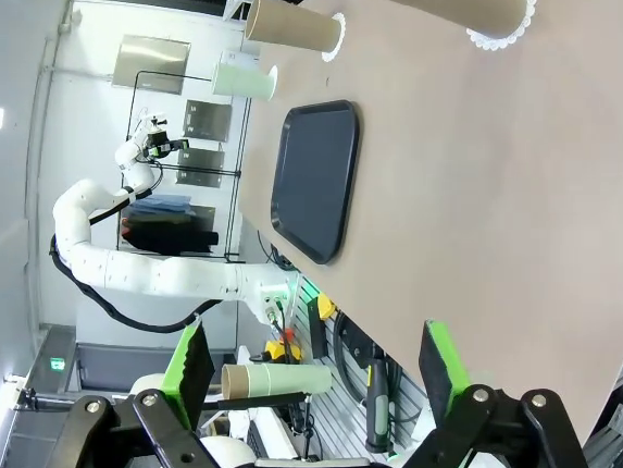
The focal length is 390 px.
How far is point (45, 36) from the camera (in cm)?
288.1
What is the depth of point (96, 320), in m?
4.136
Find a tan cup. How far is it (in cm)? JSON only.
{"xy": [281, 22], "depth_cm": 59.9}
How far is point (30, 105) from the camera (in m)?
3.015
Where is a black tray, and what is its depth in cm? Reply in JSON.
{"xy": [312, 184], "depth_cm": 70.0}
